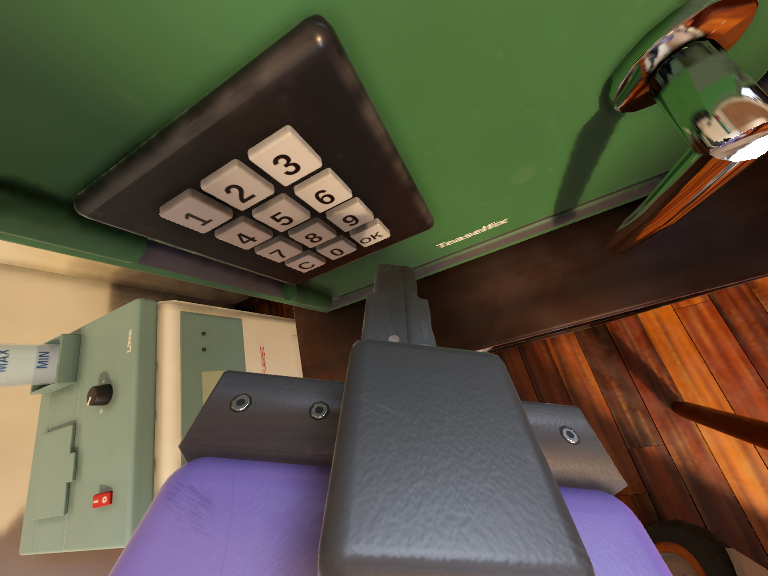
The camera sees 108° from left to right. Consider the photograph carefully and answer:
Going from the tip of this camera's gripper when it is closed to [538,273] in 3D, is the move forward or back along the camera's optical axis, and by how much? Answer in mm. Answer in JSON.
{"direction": "forward", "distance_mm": 85}

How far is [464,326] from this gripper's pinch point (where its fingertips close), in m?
0.13

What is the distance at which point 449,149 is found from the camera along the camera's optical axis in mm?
125

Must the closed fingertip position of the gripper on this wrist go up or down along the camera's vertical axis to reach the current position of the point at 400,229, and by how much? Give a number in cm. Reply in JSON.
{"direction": "up", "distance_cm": 3.3}

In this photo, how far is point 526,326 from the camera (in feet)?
0.78

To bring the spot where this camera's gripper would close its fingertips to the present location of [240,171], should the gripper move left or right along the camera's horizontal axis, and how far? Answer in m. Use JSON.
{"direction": "left", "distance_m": 0.053}

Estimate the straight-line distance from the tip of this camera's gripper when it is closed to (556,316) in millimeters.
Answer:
158

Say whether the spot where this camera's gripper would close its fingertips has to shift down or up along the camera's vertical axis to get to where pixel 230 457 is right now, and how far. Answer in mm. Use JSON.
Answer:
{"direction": "down", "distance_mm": 35}

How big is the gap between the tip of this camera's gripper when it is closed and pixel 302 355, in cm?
20.5

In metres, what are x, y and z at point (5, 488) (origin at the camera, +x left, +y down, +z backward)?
(0.720, 0.382, -0.533)

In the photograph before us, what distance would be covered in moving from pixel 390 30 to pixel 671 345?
0.92 m

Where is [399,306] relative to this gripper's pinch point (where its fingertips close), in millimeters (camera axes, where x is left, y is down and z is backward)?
(-2, 9, 39)

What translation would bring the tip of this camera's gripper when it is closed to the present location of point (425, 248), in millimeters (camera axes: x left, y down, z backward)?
(-28, -30, -61)

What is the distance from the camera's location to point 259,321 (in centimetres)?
66.3

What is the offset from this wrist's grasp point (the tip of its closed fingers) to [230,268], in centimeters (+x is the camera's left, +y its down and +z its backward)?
(10.3, -1.1, -2.0)

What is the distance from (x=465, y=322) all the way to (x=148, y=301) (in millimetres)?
514

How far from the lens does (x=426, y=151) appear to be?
0.404 ft

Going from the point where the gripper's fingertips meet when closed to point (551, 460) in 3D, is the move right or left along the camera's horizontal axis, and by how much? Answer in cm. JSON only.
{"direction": "right", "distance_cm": 3.3}

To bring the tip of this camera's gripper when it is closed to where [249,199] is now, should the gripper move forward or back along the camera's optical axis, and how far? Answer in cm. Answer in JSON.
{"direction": "back", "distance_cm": 5.3}

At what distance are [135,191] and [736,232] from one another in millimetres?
351
